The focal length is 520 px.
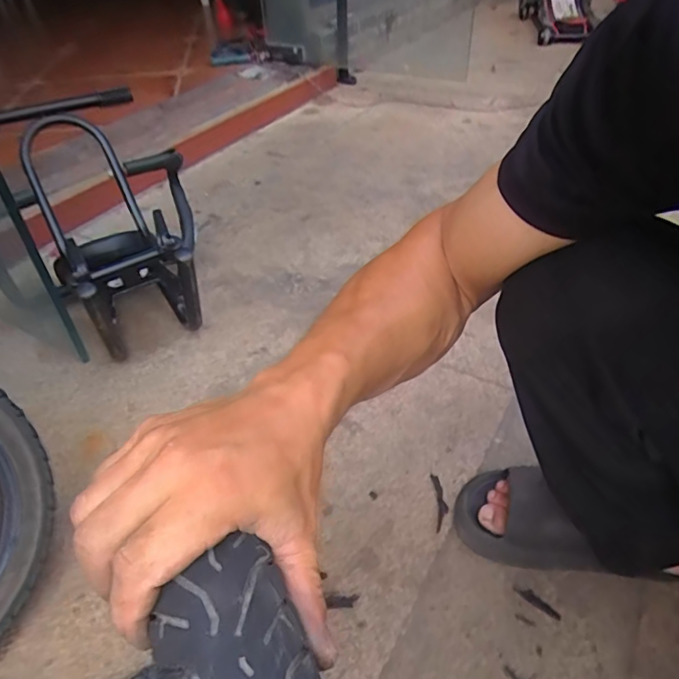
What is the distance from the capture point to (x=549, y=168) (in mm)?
285

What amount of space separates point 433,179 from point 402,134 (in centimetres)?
30.5

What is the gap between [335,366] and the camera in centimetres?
29.1

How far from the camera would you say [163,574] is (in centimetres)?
20.4

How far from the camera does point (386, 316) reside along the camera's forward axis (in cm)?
33.5

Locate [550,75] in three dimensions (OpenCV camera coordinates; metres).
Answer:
(0.744, -0.933, 1.853)

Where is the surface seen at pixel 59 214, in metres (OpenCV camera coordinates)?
(-0.561, -0.252, 1.052)

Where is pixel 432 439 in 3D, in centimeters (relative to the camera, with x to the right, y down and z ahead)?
(12.5, 13.5, 70.7)

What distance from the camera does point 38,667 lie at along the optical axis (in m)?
0.519

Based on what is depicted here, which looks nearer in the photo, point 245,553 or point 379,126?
point 245,553

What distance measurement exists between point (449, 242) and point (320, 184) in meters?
0.966

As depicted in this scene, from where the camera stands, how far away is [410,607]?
0.551m

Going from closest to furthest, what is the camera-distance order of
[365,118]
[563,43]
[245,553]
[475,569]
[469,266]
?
1. [245,553]
2. [469,266]
3. [475,569]
4. [365,118]
5. [563,43]

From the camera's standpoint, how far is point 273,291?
953 mm

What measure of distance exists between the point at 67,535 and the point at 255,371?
33.3 centimetres

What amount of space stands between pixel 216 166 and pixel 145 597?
126.2 cm

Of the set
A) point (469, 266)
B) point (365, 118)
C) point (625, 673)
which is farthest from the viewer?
point (365, 118)

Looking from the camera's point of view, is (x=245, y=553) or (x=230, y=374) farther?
(x=230, y=374)

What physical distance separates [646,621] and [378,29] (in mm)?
2153

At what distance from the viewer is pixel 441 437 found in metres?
0.710

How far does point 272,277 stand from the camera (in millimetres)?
975

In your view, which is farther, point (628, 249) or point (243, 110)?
point (243, 110)

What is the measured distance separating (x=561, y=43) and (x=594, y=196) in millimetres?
2200
